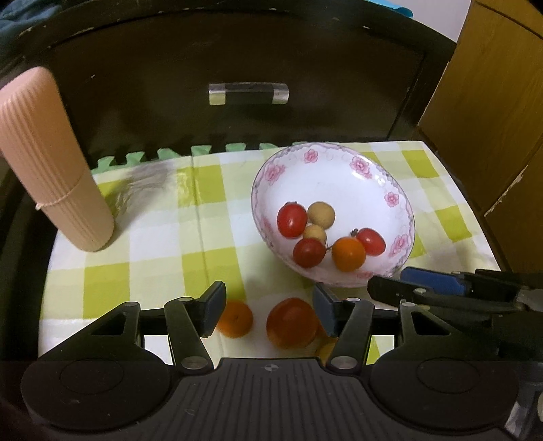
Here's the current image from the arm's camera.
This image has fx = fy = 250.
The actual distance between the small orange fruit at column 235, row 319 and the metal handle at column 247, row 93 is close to 228 millimetres.
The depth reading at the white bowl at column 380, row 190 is 290 millimetres.
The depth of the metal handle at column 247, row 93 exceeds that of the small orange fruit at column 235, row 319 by 54 millimetres.
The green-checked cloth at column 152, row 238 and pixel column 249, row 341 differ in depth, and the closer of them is pixel column 249, row 341.
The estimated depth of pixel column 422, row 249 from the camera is 275 millimetres.
